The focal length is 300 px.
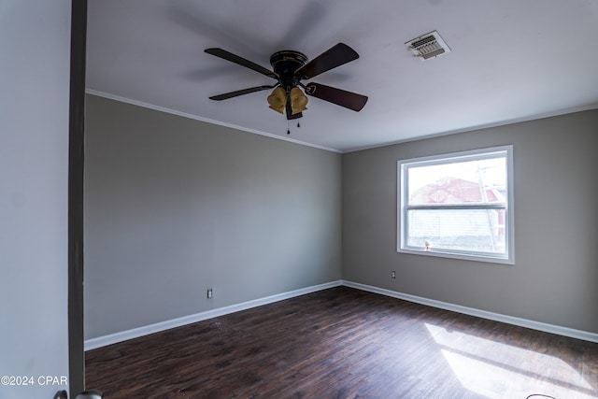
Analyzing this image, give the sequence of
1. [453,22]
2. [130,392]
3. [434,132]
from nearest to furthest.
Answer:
1. [453,22]
2. [130,392]
3. [434,132]

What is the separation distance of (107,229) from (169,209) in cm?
66

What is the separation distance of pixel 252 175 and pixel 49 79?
381 centimetres

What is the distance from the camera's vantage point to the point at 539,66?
2416mm

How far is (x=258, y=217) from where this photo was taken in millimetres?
4438

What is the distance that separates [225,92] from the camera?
9.77ft

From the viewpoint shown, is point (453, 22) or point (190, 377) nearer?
point (453, 22)

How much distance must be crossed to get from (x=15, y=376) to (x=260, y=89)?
2.09 metres

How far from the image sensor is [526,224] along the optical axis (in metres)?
3.73

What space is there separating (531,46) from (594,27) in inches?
12.6

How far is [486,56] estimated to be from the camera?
2264 millimetres

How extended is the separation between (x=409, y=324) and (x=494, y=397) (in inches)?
57.1

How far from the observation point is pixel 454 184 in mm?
4469

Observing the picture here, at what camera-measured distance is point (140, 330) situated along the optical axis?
327 cm

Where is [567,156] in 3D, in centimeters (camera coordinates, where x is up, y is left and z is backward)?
(50, -310, -346)

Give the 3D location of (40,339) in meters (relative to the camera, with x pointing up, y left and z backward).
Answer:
(-0.25, 0.47, -0.54)

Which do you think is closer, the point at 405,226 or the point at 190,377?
the point at 190,377

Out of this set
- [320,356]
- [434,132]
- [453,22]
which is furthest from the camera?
[434,132]

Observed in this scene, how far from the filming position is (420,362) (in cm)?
282

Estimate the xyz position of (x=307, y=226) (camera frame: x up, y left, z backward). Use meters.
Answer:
(-0.47, -0.15, -5.15)

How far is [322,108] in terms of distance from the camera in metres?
3.40

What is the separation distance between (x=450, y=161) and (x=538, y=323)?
233 cm
